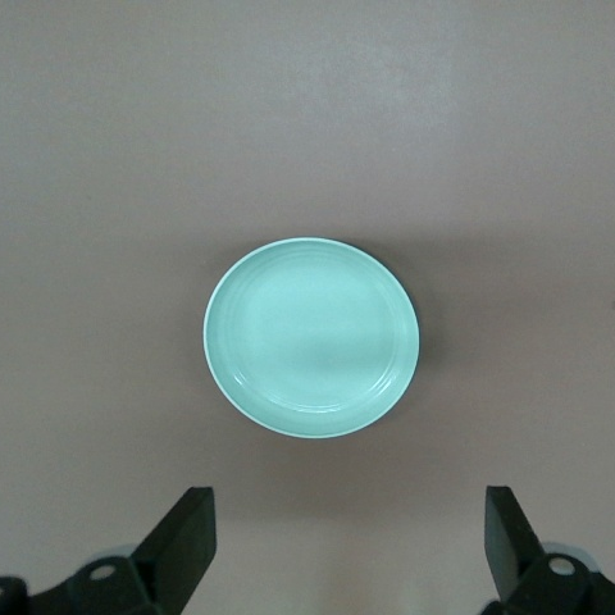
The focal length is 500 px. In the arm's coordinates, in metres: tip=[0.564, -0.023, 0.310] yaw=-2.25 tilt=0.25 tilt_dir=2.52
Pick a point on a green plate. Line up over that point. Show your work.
Green plate: at (311, 336)
Spot straight below the gripper: (364, 271)
Gap right in the picture ≈ -0.053 m
Gap up in the picture ≈ -0.063 m
Picture right, in the arm's axes = (cos(yaw), sin(yaw)) = (cos(-2.25), sin(-2.25)) = (-0.628, -0.778)
Picture up, in the arm's axes = (-sin(yaw), cos(yaw)) = (0.778, -0.628)
Move = gap right · picture right + gap up · picture up = -0.053 · (-0.628, -0.778) + (-0.063) · (0.778, -0.628) = (-0.016, 0.081) m
Goal = tip + move = (0.564, -0.023) + (-0.016, 0.081) = (0.548, 0.058) m
Length of the move = √((-0.016)² + 0.081²) = 0.083 m
Lined up already (within 0.02 m)? 0.083 ≥ 0.02, so no
